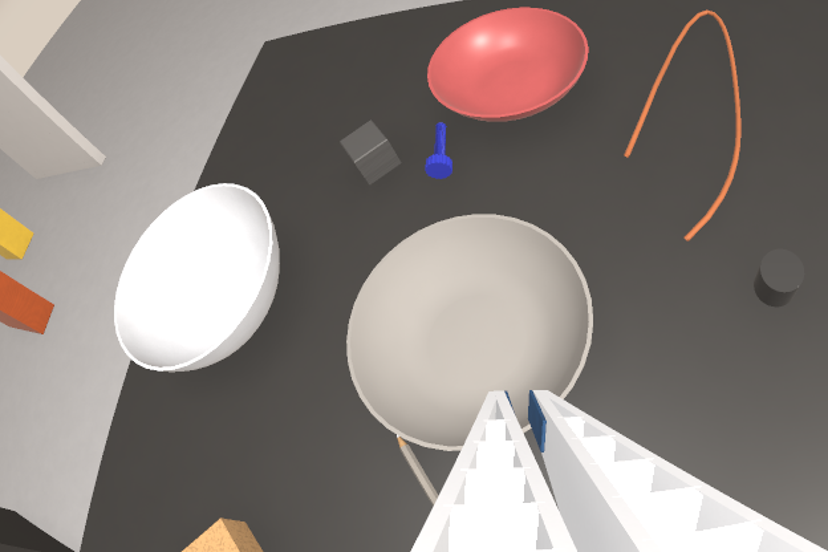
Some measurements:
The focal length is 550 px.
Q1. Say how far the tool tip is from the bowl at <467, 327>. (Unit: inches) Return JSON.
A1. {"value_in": 10.8}

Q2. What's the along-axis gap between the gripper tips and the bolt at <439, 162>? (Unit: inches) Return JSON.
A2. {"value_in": 13.7}

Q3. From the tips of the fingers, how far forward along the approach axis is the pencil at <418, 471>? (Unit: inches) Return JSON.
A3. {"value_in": 8.4}

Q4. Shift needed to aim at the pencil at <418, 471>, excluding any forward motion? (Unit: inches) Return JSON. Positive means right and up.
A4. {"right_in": -1.3, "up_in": -5.4}

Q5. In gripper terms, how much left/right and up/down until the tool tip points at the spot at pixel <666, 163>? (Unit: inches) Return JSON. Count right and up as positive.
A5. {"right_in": 6.7, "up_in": 3.1}

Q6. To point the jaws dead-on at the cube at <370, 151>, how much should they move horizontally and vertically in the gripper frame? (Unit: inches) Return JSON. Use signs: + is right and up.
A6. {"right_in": -3.2, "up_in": 3.6}

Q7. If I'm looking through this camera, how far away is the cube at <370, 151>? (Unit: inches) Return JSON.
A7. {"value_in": 19.4}

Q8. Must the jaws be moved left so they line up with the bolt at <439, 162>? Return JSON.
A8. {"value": true}

